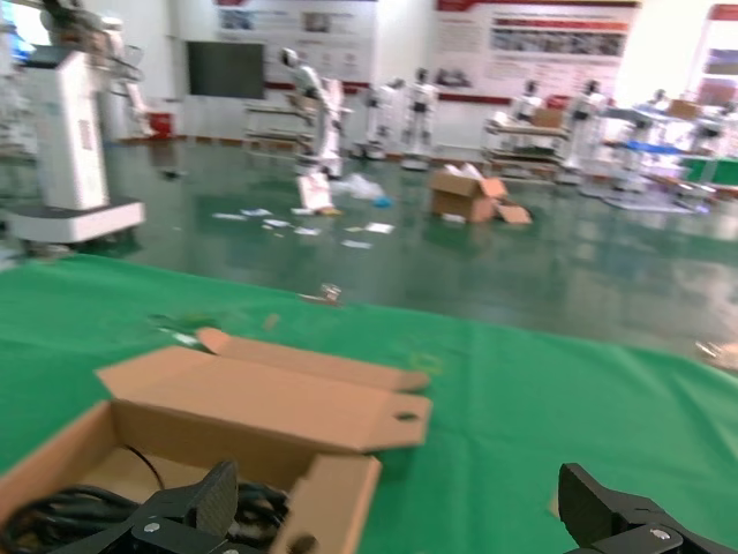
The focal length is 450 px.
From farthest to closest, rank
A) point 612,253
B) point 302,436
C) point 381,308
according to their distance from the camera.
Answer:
point 612,253 > point 381,308 > point 302,436

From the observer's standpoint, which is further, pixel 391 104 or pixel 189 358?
pixel 391 104

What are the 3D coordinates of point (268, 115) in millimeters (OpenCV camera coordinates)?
(-1403, -2226, 6118)

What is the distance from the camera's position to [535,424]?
498mm

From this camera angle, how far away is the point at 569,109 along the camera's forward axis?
5.243 meters

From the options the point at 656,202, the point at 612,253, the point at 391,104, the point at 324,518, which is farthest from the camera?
the point at 391,104

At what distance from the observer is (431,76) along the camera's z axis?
5.745 meters

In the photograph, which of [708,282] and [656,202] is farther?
[656,202]

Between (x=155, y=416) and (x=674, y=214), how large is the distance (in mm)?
5491

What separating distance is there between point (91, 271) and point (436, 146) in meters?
5.617

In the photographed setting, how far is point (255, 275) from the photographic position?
277.5cm

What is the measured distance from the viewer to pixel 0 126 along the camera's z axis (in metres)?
4.665

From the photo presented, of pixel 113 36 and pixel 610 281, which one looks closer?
pixel 113 36

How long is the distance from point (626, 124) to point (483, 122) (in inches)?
64.56

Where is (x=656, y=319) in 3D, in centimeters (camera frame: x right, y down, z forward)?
(168.6, 23.1, 264.7)

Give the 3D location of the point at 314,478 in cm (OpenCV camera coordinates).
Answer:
(-4.4, 15.3, 34.7)

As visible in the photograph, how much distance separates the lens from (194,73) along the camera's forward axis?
19.910 feet

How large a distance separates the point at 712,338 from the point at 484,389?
101.88 inches

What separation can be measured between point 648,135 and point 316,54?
4.138 meters

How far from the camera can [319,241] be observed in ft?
11.147

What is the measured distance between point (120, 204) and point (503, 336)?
296.9 cm

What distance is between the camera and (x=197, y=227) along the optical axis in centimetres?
344.6

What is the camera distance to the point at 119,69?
8.647 feet
